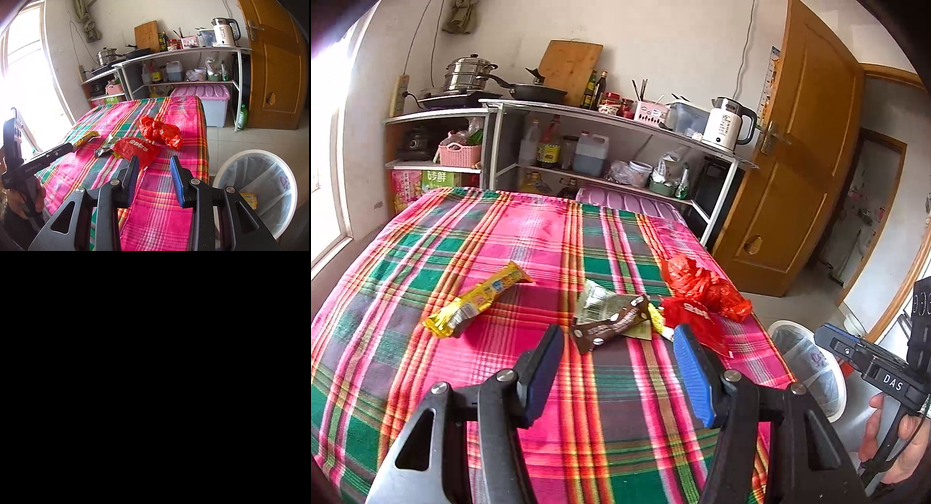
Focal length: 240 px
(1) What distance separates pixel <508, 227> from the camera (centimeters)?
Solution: The camera is 34.0 cm from pixel <508, 227>.
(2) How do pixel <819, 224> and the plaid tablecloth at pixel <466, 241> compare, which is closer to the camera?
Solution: Should be the plaid tablecloth at pixel <466, 241>.
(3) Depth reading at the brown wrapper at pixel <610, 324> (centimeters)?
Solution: 22.9 cm from the camera.
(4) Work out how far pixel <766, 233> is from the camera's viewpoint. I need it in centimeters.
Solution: Around 113.6 cm.
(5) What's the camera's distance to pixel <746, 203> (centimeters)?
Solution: Close to 103.5 cm.
